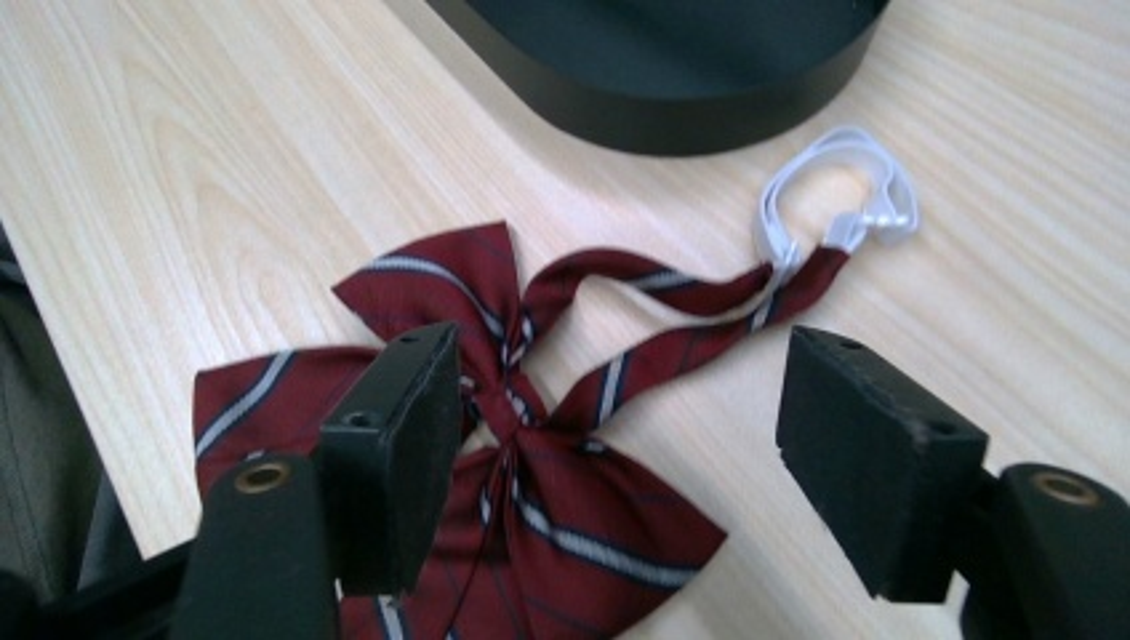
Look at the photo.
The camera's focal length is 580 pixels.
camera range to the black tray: 21.8 cm.
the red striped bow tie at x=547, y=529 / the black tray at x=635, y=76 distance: 16.4 cm.
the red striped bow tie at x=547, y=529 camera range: 15.4 cm.
